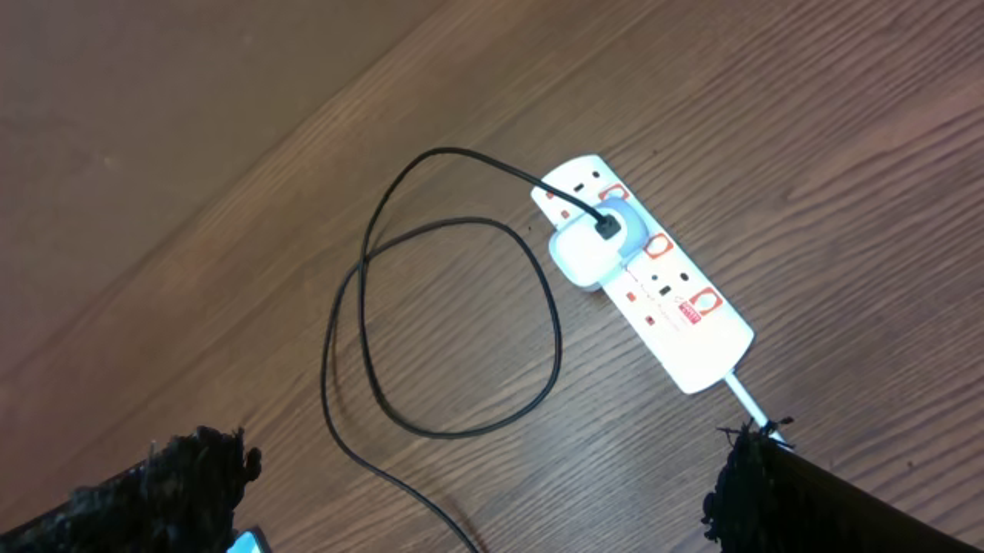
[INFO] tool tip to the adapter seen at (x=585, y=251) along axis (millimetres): 268
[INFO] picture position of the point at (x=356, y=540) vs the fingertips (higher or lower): lower
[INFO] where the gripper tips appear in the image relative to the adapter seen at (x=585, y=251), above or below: below
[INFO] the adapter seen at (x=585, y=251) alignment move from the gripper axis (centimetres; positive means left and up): [-6.9, -6.5]
